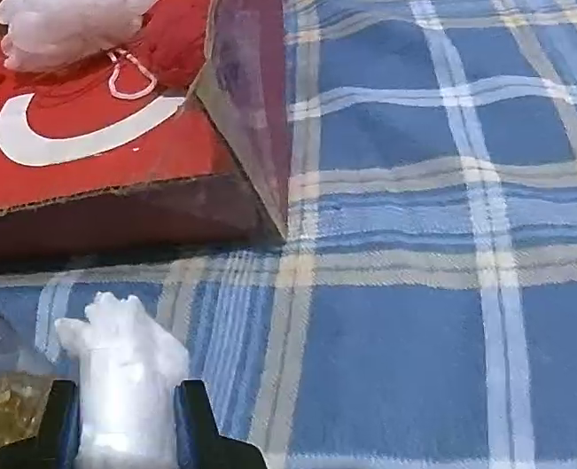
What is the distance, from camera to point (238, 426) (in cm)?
14.6

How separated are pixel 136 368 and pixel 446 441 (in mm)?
82

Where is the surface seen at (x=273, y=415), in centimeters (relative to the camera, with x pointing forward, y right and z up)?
(14.6, -0.3, -5.0)

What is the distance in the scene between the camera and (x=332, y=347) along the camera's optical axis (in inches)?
6.20

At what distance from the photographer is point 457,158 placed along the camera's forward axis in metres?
0.196

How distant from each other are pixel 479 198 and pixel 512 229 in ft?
0.056

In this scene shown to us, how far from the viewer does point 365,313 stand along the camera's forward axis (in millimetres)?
163

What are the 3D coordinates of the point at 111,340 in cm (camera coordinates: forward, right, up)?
(11.3, -3.8, -2.3)

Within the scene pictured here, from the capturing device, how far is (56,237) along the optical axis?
0.587 ft

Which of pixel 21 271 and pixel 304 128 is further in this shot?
pixel 304 128

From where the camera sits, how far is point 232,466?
0.294 ft

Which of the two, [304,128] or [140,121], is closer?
[304,128]

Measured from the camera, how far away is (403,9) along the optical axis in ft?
0.906

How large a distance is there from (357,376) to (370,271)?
36mm

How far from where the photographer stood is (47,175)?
241 mm

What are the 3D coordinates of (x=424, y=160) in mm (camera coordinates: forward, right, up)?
(199, 51, 27)

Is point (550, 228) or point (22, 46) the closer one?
point (550, 228)

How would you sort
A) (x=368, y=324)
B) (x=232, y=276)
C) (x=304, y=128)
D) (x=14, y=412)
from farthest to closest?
1. (x=304, y=128)
2. (x=232, y=276)
3. (x=368, y=324)
4. (x=14, y=412)

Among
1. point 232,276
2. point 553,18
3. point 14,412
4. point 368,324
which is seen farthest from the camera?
point 553,18

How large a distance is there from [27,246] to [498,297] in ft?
0.534

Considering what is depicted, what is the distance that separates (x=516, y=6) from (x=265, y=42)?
15.0 centimetres

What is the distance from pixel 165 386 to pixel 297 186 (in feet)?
0.351

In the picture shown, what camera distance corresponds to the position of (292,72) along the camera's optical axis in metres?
0.256
